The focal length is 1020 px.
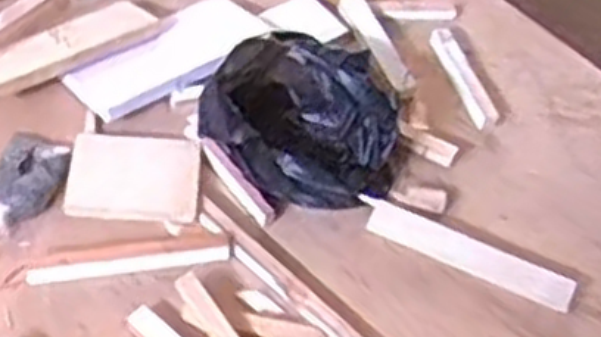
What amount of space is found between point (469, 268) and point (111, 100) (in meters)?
0.387

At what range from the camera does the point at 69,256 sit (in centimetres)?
89.5

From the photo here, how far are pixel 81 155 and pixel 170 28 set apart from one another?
186 mm

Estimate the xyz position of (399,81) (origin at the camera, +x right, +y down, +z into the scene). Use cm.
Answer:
(10.5, -9.2, 109.4)

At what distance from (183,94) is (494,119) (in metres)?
0.324

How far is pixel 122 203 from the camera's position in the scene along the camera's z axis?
0.947 meters

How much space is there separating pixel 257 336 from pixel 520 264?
25.6 centimetres

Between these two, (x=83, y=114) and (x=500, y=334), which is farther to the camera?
(x=83, y=114)

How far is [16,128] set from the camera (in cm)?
101.1

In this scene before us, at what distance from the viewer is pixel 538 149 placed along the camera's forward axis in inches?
41.94

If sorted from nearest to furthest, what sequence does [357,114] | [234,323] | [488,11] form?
[234,323]
[357,114]
[488,11]

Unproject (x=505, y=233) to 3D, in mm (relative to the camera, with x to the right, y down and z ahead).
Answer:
(192, 61, 985)

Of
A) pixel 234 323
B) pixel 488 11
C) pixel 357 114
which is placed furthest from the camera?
pixel 488 11

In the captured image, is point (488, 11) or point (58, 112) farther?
point (488, 11)

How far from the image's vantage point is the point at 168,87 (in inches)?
40.76

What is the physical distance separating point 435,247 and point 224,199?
202mm

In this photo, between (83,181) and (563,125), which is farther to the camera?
(563,125)

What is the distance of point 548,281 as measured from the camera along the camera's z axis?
0.951 m

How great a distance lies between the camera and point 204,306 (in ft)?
2.888

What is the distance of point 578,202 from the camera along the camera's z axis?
3.346ft

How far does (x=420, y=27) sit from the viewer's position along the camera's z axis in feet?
3.801

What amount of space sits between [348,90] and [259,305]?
22.6 centimetres

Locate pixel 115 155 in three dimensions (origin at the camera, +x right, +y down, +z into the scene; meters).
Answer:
(-0.178, -0.013, 0.975)
